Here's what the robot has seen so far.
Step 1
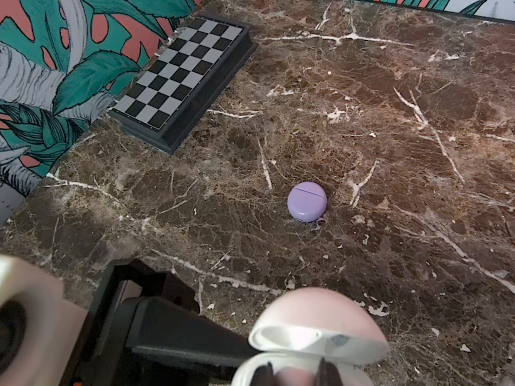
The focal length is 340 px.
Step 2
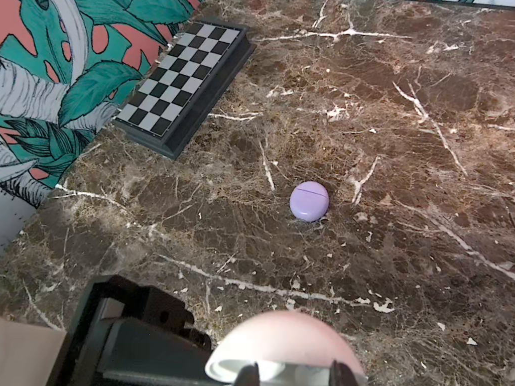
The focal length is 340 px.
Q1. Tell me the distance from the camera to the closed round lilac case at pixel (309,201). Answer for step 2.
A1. Roughly 417 millimetres

